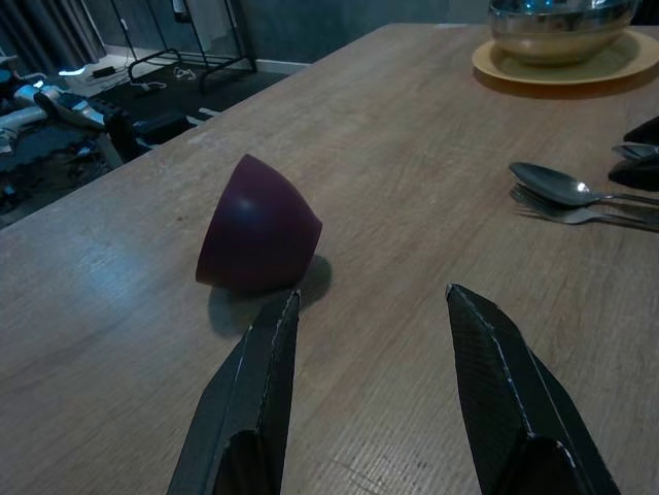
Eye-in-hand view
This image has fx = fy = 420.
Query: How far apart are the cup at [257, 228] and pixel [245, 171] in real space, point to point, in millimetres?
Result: 35 mm
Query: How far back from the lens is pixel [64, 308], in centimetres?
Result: 28.4 cm
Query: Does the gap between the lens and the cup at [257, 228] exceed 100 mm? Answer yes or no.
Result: Yes
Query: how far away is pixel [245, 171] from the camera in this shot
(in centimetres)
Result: 23.8 cm
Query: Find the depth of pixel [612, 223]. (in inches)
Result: 10.2 in
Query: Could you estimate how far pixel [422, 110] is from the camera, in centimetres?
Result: 43.6 cm
